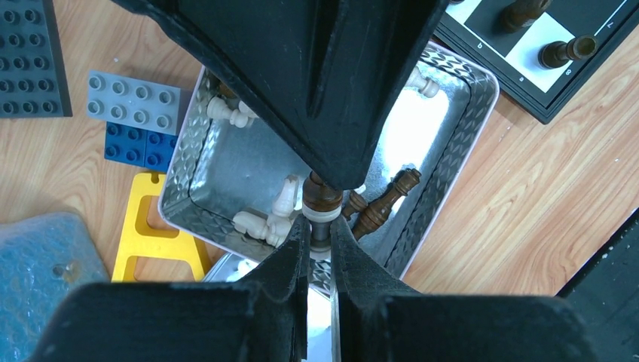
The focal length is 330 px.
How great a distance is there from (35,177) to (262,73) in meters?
0.302

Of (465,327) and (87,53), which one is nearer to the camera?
(465,327)

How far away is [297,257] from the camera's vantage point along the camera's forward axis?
0.094 m

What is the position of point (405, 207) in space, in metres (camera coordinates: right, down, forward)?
(0.062, 0.018, 0.255)

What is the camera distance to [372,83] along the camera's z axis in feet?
0.305

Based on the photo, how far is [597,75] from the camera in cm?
22.8

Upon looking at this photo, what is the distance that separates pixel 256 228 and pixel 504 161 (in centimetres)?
19.5

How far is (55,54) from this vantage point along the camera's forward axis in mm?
245

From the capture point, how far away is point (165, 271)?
0.930 ft

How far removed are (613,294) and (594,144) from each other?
124 mm

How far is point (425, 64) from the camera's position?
0.231 metres

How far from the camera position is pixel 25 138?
0.875 feet

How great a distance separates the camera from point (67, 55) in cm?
25.1

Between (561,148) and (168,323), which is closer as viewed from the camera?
(168,323)

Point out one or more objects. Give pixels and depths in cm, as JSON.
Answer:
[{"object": "board", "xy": [482, 47], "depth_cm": 21.1}]

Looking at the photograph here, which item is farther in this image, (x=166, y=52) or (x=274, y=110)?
(x=166, y=52)

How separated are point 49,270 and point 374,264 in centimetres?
26.5

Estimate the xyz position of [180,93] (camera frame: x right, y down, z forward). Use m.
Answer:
(-0.095, -0.059, 0.213)
